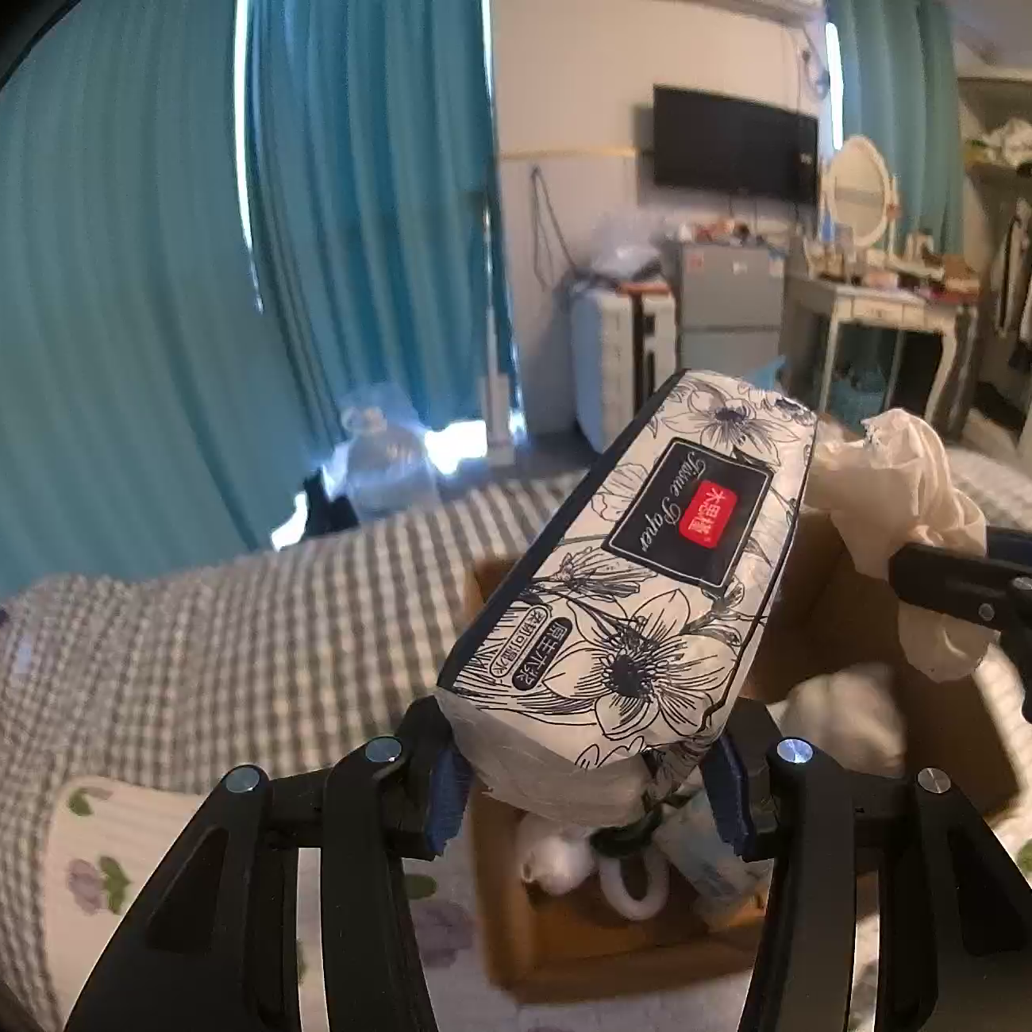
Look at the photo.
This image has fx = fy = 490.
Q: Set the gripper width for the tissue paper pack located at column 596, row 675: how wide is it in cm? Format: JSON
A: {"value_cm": 5.0}
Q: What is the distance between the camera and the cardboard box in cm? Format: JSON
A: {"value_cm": 16.4}
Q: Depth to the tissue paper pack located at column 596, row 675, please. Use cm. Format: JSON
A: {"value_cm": 8.4}
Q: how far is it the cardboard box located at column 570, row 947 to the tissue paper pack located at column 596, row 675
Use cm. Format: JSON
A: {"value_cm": 18.1}
